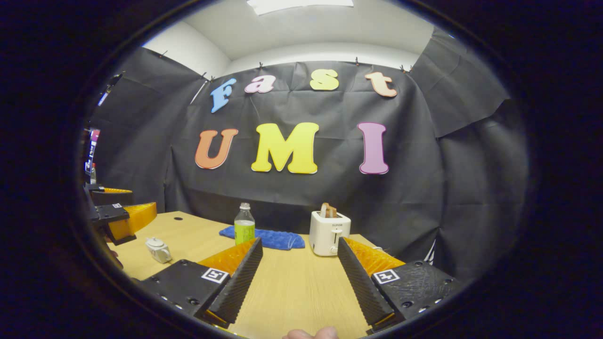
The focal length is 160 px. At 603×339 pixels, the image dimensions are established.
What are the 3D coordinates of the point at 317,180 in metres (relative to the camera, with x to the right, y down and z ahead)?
(0.071, 0.040, 0.728)

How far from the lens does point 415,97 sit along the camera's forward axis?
2.279ft

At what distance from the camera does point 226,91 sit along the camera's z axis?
100.1cm

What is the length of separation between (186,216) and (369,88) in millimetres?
1541

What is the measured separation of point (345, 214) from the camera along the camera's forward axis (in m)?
0.698

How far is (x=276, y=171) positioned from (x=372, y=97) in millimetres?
795

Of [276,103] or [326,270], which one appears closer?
[326,270]

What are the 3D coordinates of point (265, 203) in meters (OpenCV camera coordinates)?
(-0.189, 0.172, 0.738)

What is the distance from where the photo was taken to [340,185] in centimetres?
70.3

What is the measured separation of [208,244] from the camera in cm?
43.9

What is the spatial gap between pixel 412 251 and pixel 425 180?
0.451 m

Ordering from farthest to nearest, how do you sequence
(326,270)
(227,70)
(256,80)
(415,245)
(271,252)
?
(227,70) → (256,80) → (415,245) → (271,252) → (326,270)

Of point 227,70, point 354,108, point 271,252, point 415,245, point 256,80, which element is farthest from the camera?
point 227,70

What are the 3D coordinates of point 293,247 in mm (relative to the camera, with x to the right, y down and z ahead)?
(-38, 342, 545)

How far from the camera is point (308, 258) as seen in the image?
0.459m

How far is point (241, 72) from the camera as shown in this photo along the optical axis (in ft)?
3.464

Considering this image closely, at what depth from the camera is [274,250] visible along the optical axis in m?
0.511

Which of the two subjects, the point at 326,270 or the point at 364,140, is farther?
the point at 364,140

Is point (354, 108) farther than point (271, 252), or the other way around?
point (354, 108)

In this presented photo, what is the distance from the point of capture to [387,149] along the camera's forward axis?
2.235 ft

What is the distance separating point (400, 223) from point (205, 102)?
1.736 metres

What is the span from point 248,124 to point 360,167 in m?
0.730

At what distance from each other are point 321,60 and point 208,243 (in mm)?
1621
